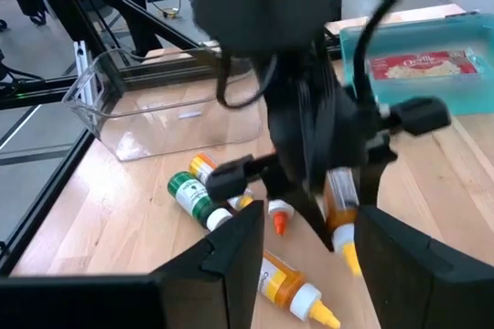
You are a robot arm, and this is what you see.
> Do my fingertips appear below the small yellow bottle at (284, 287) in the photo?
No.
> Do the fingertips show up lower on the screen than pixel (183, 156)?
Yes.
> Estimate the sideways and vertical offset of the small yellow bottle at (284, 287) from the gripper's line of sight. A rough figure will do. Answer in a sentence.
It needs 11 millimetres to the left and 129 millimetres down.
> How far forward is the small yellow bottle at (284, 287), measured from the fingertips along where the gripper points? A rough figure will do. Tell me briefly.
100 millimetres forward.
